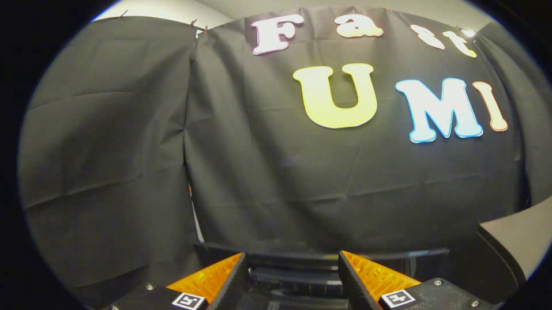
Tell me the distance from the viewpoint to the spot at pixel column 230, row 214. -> Roughly 641 mm
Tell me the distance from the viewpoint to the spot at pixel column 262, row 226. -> Roughly 638 mm
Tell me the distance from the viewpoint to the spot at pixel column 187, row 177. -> Roughly 666 mm
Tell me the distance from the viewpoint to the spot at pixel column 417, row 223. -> Roughly 501 mm
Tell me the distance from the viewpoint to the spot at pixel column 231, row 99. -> Roughly 700 mm
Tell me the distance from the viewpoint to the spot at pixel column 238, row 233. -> Roughly 630 mm
